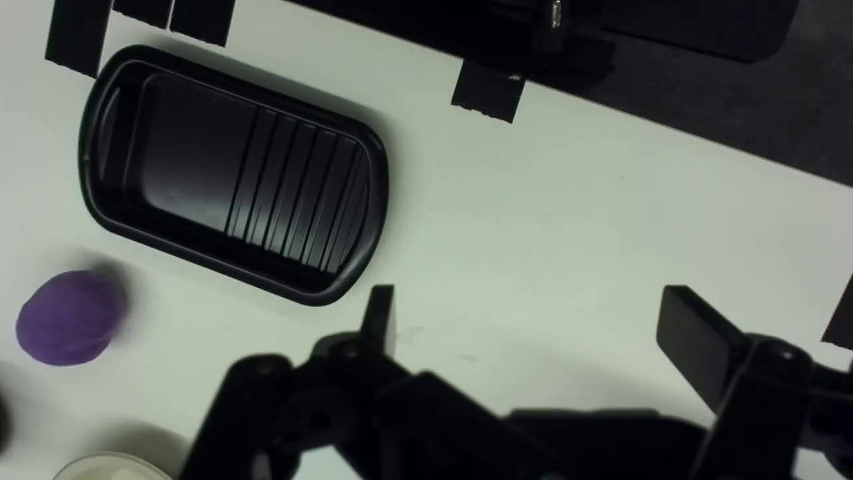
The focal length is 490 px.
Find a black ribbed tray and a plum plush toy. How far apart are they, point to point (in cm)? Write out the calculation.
Black ribbed tray: at (235, 177), depth ≈ 41.3 cm
Plum plush toy: at (72, 314), depth ≈ 40.5 cm
Gap across the image ≈ 17.5 cm
Depth gap = 41.3 - 40.5 = 0.8 cm
Distance = sqrt(gap across the image^2 + depth gap^2) = sqrt(17.5^2 + 0.8^2) = 17.5 cm
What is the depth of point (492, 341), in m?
0.414
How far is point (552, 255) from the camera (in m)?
0.394
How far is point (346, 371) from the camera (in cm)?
10.8
